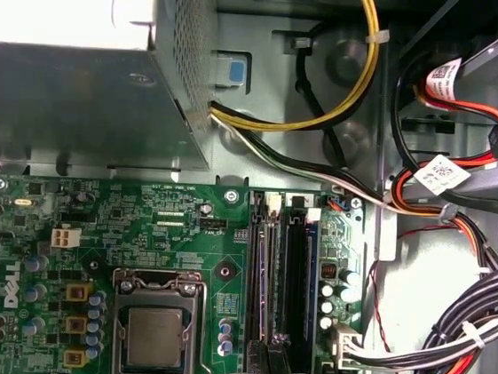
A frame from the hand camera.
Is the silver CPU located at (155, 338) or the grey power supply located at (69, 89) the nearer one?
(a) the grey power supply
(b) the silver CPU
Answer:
(a)
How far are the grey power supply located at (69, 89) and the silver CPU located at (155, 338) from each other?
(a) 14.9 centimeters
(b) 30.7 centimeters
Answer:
(a)
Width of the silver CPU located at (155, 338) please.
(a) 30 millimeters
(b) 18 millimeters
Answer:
(a)
